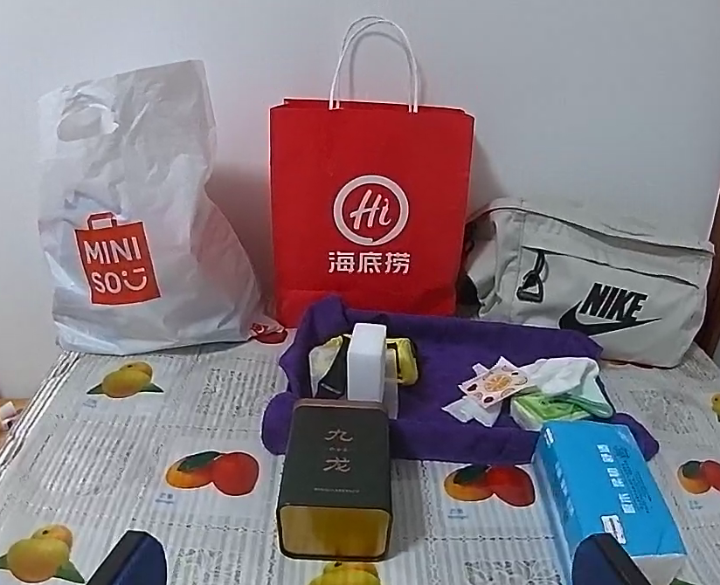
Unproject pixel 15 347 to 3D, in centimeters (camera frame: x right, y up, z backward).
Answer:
(-57.5, -6.6, -76.3)

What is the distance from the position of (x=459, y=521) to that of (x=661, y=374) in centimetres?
40.7

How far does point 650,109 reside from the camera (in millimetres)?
701

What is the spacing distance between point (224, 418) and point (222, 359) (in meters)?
0.106

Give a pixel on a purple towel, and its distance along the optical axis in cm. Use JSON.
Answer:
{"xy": [432, 430], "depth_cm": 45.5}

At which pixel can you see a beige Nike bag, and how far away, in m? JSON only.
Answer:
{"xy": [589, 291], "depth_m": 0.624}

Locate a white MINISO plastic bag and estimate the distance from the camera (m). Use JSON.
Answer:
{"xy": [135, 238], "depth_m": 0.509}

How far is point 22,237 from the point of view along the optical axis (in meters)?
0.695

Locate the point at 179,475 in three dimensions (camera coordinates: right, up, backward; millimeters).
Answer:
(-160, -156, -432)

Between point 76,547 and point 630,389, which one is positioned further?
point 630,389

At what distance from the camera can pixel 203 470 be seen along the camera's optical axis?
1.444ft

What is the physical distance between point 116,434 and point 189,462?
3.57 inches

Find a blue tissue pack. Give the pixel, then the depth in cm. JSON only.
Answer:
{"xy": [606, 492], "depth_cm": 36.0}

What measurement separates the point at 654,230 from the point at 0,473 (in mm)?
829

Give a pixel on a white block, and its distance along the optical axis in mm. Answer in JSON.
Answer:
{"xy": [370, 361], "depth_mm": 460}

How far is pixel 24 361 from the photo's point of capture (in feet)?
2.544

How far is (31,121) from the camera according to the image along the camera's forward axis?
2.067ft

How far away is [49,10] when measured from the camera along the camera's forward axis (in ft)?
1.872

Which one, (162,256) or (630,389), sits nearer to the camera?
(162,256)

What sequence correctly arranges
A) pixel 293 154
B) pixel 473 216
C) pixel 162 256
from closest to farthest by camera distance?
pixel 162 256
pixel 293 154
pixel 473 216

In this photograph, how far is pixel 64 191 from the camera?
1.595ft

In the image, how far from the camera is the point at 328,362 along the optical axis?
0.547m

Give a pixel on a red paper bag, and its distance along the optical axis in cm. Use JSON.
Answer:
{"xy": [370, 212], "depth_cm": 61.6}
